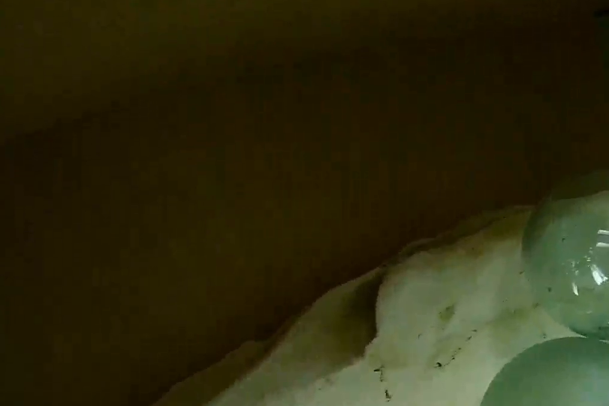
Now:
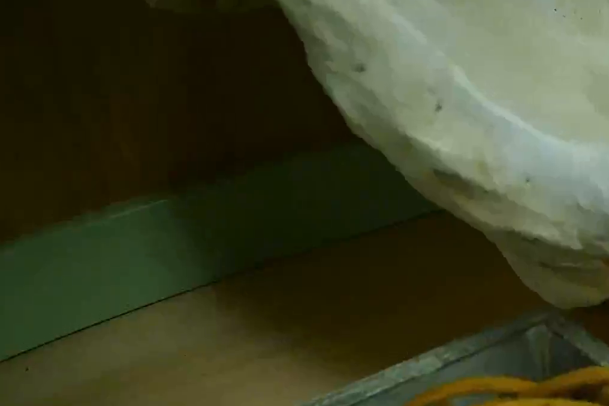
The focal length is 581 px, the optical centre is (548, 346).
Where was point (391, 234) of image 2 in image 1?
out of view
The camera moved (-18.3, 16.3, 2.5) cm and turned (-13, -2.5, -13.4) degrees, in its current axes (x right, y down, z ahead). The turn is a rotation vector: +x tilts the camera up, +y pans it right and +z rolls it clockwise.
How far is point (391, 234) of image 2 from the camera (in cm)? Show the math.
Match in image 1: out of view, so can't triangulate
Depth ≈ 33.7 cm
